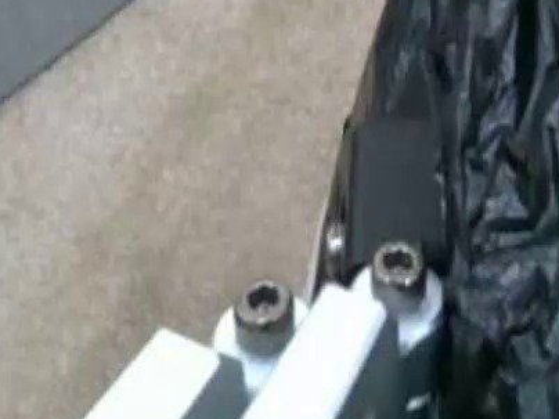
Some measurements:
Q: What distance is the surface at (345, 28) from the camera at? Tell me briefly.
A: The surface at (345, 28) sits about 66.3 centimetres away.
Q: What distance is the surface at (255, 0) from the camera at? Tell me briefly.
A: The surface at (255, 0) sits about 68.2 centimetres away.
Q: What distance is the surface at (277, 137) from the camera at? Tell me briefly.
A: The surface at (277, 137) sits about 60.4 centimetres away.
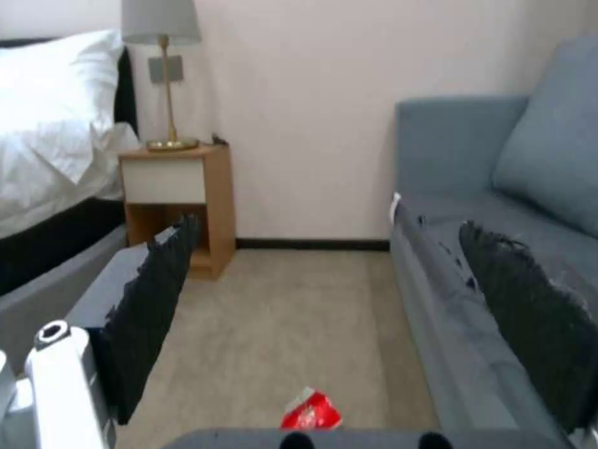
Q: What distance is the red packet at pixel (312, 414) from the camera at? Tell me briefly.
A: The red packet at pixel (312, 414) sits about 73.1 centimetres away.
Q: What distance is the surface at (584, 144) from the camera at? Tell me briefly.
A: The surface at (584, 144) sits about 84.6 centimetres away.
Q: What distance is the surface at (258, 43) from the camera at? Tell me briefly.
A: The surface at (258, 43) sits about 151.1 centimetres away.
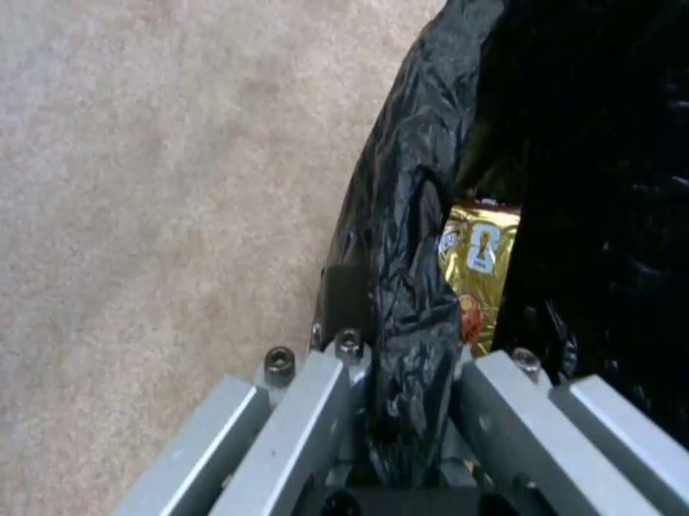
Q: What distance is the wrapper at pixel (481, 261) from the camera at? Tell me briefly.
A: The wrapper at pixel (481, 261) sits about 24.3 centimetres away.
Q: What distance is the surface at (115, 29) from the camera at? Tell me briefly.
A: The surface at (115, 29) sits about 33.1 centimetres away.
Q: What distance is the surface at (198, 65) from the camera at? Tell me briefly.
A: The surface at (198, 65) sits about 35.0 centimetres away.
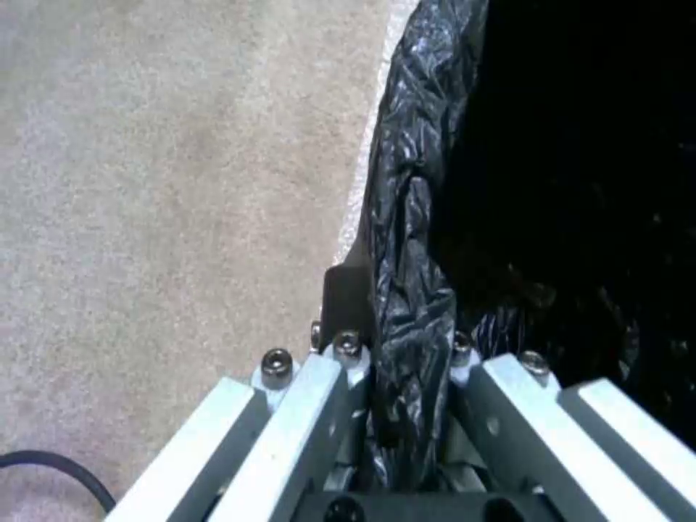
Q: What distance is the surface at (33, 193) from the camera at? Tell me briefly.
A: The surface at (33, 193) sits about 32.6 centimetres away.
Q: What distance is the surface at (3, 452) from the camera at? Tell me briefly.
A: The surface at (3, 452) sits about 27.1 centimetres away.
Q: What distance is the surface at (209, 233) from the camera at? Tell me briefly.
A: The surface at (209, 233) sits about 34.3 centimetres away.
